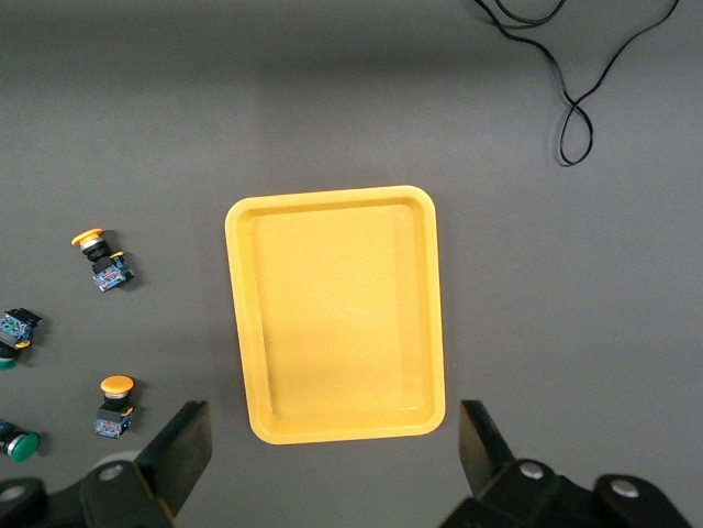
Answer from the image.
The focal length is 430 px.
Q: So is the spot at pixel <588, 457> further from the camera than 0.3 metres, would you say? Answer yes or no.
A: Yes.
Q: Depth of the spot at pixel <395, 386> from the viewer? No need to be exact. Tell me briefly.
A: Roughly 0.59 metres from the viewpoint.
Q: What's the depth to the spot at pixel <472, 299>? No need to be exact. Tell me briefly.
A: 0.58 metres or so.
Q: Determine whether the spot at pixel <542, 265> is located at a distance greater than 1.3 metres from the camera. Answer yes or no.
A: No.
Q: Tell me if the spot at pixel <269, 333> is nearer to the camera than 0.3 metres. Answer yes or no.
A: No.
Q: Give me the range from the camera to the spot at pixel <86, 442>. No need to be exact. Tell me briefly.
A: The camera is 0.62 metres from the spot at pixel <86, 442>.
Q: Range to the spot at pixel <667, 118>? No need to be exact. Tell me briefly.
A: 0.54 metres, roughly.
